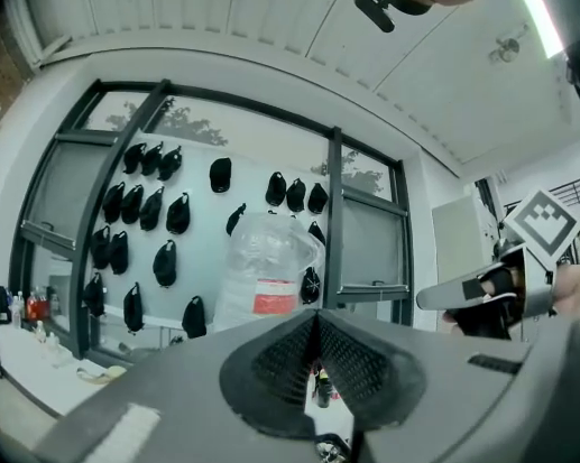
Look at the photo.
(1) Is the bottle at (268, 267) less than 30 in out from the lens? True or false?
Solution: True.
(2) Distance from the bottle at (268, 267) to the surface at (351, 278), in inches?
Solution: 37.0 in.
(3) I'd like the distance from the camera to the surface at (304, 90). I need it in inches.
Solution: 45.1 in.
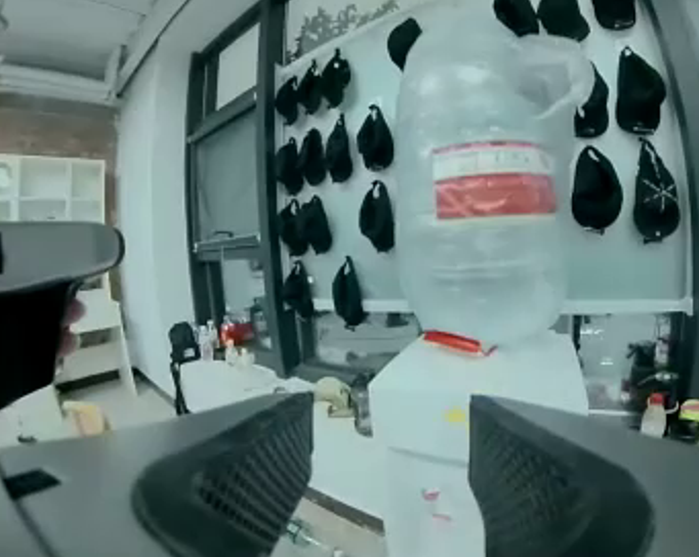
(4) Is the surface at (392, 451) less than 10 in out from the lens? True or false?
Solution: False.
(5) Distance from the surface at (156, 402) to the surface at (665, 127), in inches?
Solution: 122.2 in.
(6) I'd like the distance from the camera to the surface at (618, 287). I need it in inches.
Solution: 28.0 in.
